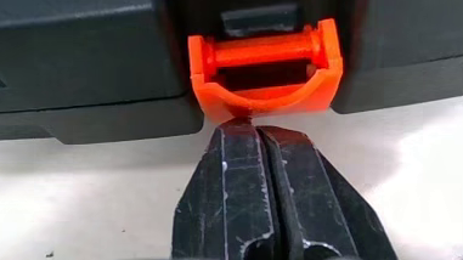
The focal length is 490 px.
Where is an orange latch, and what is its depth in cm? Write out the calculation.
Position in the image: (314, 46)
Edges: (191, 80), (342, 62)
Span in pixels = √((342 − 191)² + (80 − 62)²) = 152 px
Real span ≈ 2.8 cm
Depth = focal length × real span / span in pixels = 490 × 2.8 / 152 = 9.0 cm
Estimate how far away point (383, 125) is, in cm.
11.8
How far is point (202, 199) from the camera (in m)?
0.07
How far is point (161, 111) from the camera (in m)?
0.10
